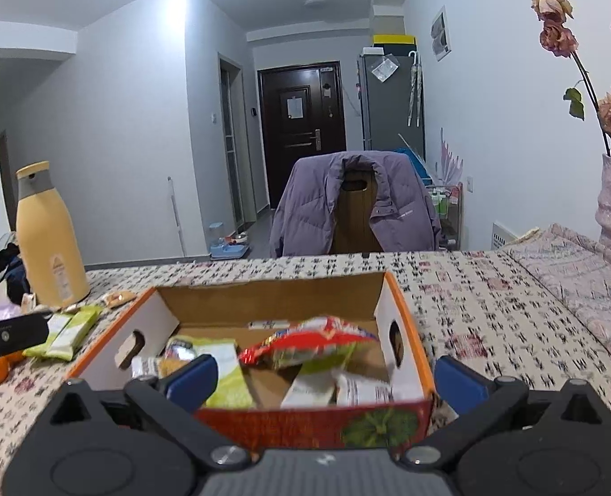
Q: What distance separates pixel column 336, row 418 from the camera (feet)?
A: 0.7 ft
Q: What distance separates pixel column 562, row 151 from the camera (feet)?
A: 2.6 ft
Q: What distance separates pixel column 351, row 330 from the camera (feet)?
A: 1.0 ft
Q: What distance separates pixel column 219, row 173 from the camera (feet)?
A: 10.7 ft
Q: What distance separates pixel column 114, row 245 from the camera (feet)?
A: 9.8 ft
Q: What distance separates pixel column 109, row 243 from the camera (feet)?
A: 9.8 ft
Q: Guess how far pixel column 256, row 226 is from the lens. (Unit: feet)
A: 13.3 ft
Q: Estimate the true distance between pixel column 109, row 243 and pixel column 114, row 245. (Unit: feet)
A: 0.2 ft
